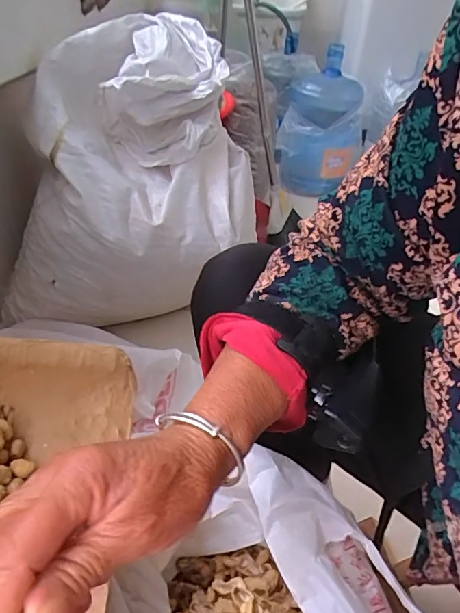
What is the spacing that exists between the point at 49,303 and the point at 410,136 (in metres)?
0.781

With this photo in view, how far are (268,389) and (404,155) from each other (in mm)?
157

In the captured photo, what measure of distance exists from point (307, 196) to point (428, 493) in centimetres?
161.2

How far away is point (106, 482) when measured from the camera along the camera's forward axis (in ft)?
0.688

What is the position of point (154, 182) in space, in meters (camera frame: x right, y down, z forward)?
(-0.146, -0.239, 0.889)

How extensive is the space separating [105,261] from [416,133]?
0.658m

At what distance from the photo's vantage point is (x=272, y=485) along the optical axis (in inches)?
17.94

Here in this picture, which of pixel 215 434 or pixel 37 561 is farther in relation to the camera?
pixel 215 434

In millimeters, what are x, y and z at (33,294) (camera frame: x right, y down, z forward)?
(-379, -23, 893)

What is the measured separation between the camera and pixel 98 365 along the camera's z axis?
472 millimetres

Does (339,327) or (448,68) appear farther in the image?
(339,327)

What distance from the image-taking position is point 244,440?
0.891ft

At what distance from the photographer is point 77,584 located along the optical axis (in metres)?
0.193

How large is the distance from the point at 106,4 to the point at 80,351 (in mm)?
1383

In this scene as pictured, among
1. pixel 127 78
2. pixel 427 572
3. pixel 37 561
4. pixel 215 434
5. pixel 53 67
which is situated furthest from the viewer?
pixel 53 67

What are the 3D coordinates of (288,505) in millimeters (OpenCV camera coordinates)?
(55, 189, 437)

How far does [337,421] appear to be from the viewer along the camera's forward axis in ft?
0.987

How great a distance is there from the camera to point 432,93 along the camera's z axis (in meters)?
0.228

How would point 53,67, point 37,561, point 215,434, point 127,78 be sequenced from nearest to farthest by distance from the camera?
point 37,561, point 215,434, point 127,78, point 53,67

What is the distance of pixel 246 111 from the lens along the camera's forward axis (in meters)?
1.448

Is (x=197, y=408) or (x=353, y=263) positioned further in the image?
(x=353, y=263)

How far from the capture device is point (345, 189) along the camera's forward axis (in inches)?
12.30

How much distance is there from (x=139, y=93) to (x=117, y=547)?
0.817 metres
